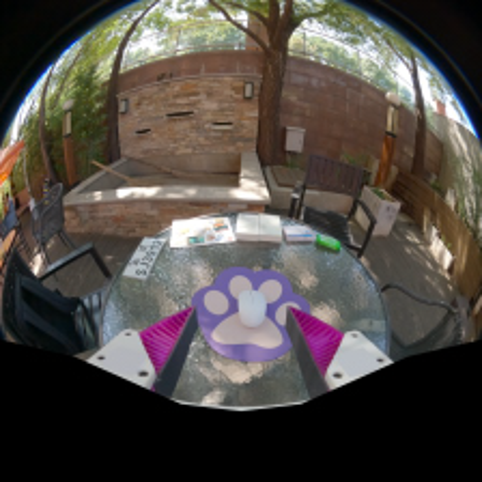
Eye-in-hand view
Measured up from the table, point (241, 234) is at 18mm.
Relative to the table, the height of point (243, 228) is 25mm.
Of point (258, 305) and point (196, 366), point (258, 305) is higher.
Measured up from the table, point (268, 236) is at 19mm.
